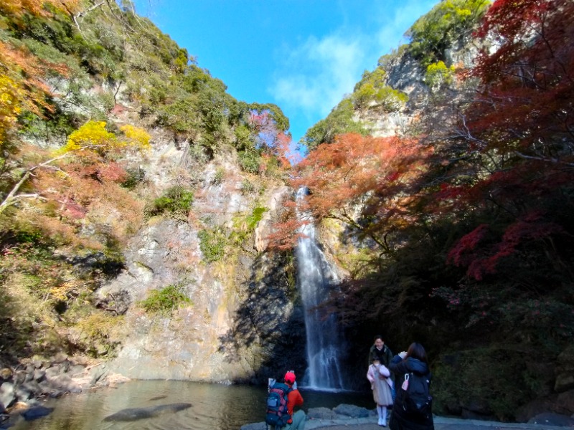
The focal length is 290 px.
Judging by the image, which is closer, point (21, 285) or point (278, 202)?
point (21, 285)

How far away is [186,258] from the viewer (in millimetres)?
14781

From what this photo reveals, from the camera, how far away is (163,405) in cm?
774

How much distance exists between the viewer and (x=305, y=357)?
11977 mm

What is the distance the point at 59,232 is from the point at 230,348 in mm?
8224

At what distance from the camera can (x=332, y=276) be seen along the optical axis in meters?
13.7

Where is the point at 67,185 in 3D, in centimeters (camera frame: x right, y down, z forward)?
(-877, -116, 1157)

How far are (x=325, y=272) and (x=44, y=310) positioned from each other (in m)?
11.0

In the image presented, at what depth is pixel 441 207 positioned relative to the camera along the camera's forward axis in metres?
8.38

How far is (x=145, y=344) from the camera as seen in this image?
12.3 m

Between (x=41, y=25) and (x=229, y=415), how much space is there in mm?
20894

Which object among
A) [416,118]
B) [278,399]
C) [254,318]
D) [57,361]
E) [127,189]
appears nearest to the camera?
[278,399]

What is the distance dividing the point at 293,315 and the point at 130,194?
11.2m

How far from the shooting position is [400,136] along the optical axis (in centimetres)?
1260

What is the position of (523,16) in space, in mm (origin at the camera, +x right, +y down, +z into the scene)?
(4537, -3821, 5566)

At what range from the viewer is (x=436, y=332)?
28.1 ft

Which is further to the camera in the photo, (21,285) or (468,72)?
(21,285)

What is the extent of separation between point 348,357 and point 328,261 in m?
4.39

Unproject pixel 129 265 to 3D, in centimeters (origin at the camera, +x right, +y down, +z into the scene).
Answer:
(-744, 239, 1370)

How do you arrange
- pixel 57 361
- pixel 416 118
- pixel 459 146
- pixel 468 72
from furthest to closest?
pixel 416 118, pixel 57 361, pixel 459 146, pixel 468 72

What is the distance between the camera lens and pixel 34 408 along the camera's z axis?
22.6ft

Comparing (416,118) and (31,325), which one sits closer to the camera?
(31,325)

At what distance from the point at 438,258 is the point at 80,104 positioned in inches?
769
